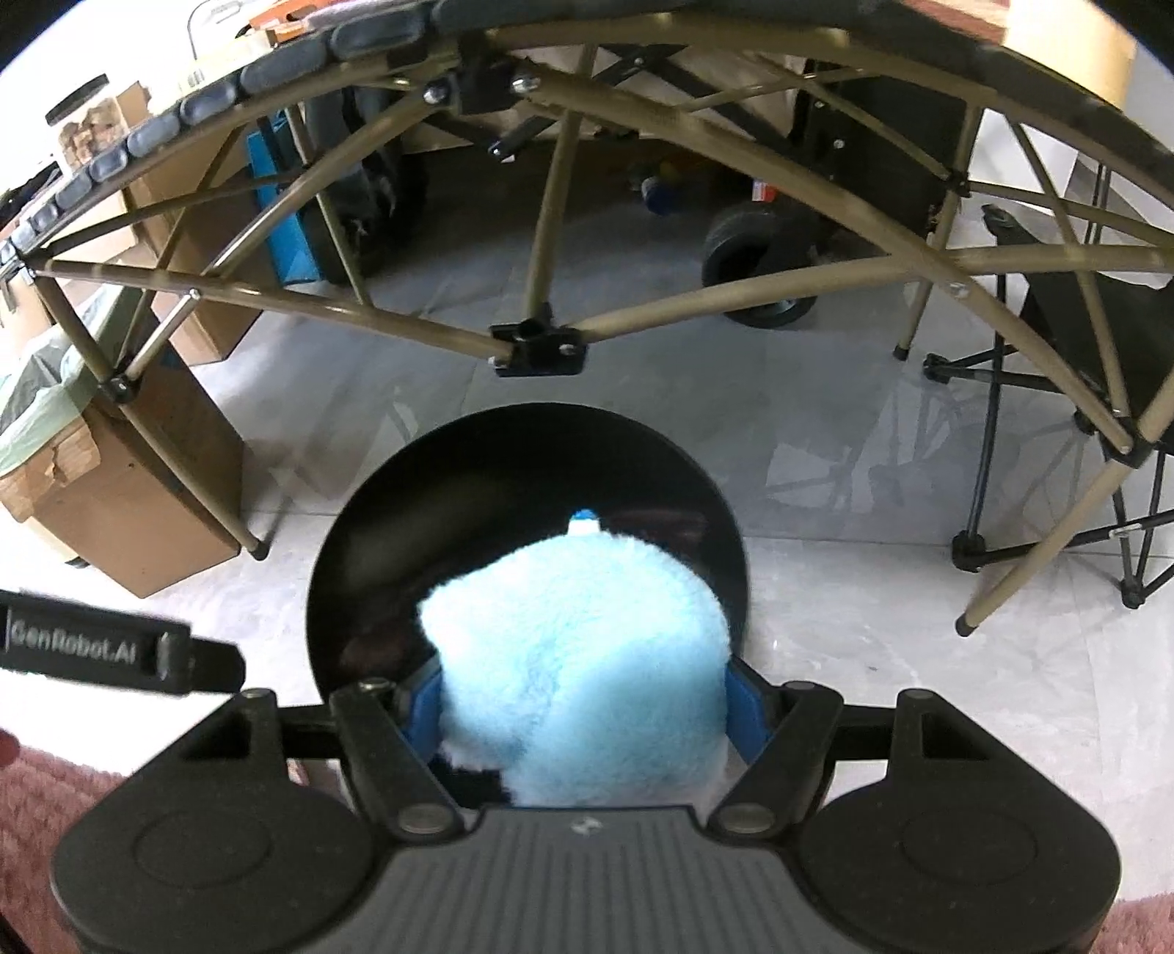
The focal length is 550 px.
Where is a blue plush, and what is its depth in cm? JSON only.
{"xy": [580, 661], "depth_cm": 11.6}
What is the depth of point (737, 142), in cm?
15.6
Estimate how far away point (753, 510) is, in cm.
57.6
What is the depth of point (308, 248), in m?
0.866
